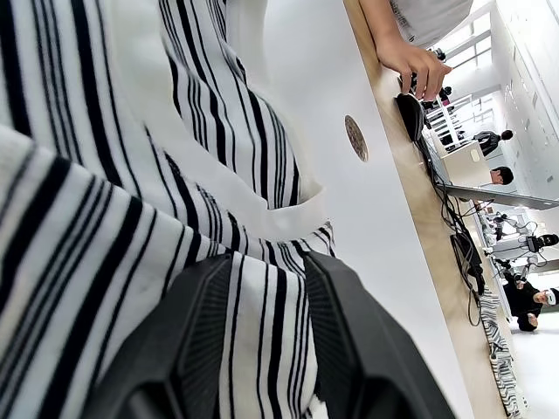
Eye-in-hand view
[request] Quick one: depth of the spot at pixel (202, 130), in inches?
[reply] ~4.7 inches.
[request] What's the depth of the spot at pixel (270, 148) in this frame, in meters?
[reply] ~0.150 meters.
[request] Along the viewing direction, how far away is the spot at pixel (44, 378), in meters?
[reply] ~0.063 meters.
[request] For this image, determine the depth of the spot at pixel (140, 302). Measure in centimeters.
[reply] ~7.9 centimeters.
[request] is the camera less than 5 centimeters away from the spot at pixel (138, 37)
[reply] No.
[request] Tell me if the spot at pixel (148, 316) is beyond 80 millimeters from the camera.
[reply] No.
